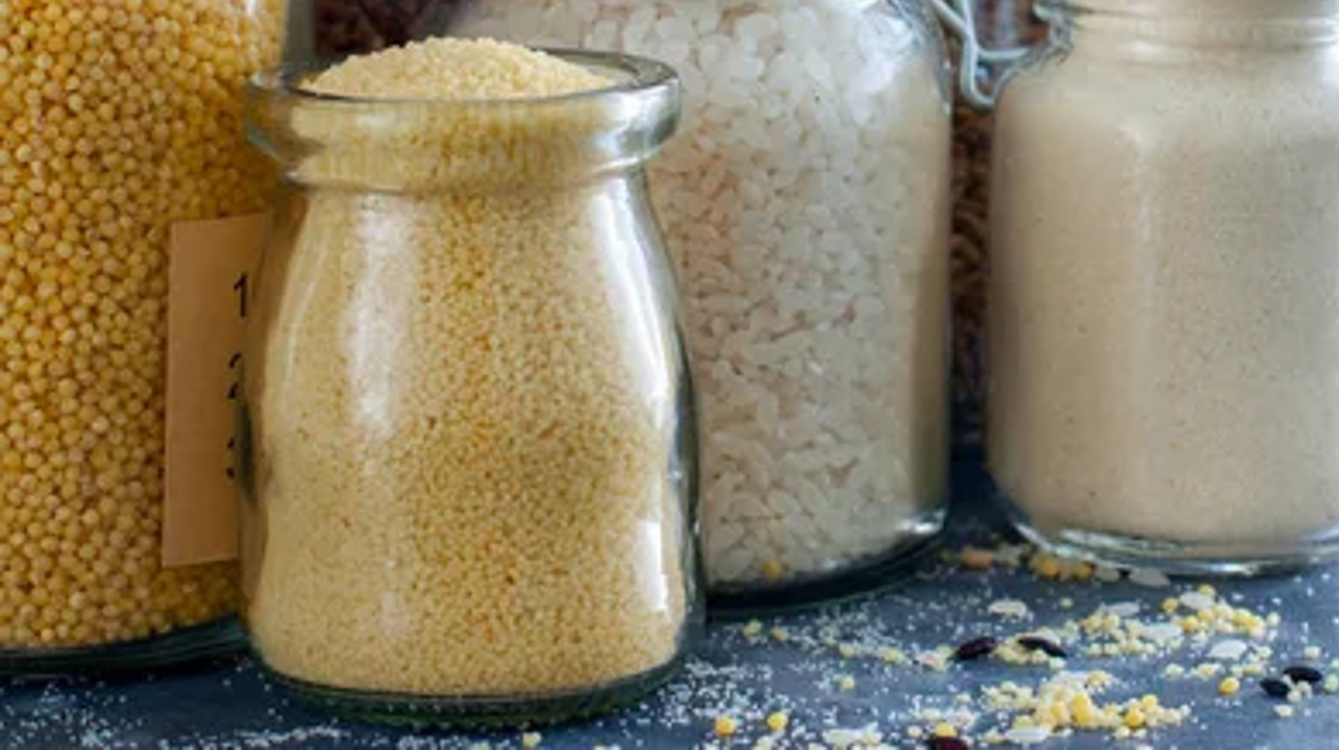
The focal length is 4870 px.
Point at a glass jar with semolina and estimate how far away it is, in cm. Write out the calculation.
Location: (469, 390)
Opposite edges: (462, 46), (469, 720)
Size in pixels = sqrt((469 - 462)**2 + (720 - 46)**2) = 674 px
Actual size ~ 8.7 cm
Distance from the camera = focal length * actual size / size in pixels = 4870 * 8.7 / 674 = 62.9 cm
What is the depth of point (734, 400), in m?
0.68
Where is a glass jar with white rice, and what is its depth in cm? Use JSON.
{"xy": [772, 118], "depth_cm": 67.1}
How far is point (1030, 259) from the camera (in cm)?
70.1
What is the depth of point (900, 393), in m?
0.69
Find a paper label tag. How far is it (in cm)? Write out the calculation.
Location: (208, 383)
Opposite edges: (194, 562), (218, 221)
Size in pixels = sqrt((218 - 194)**2 + (562 - 221)**2) = 342 px
Actual size ~ 4.6 cm
Distance from the camera = focal length * actual size / size in pixels = 4870 * 4.6 / 342 = 65.5 cm
